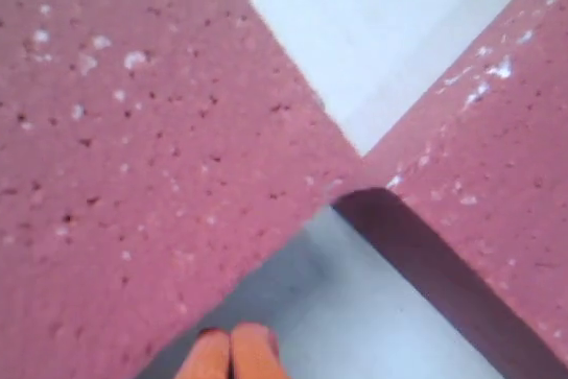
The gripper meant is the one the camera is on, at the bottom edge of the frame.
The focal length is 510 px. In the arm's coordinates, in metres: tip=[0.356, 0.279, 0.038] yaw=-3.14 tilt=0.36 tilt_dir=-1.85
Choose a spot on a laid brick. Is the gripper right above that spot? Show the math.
Laid brick: pixel (488, 179)
Where the gripper would land: (214, 323)
Gap right in the picture ≈ 0.065 m
Gap up in the picture ≈ 0.046 m
Picture right, in the arm's axes = (cos(yaw), sin(yaw)) = (cos(-3.14), sin(-3.14)) = (-1.000, -0.002)
Picture up, in the arm's axes = (-sin(yaw), cos(yaw)) = (0.002, -1.000)
Move = gap right × picture right + gap up × picture up = 0.065 × (-1.000, -0.002) + 0.046 × (0.002, -1.000) = (-0.065, -0.046) m
Goal = tip + move = (0.356, 0.279) + (-0.065, -0.046) = (0.291, 0.233) m
Distance to move = √((-0.065)² + (-0.046)²) = 0.080 m
Lined up (within 0.02 m)? 0.080 ≥ 0.02, so no
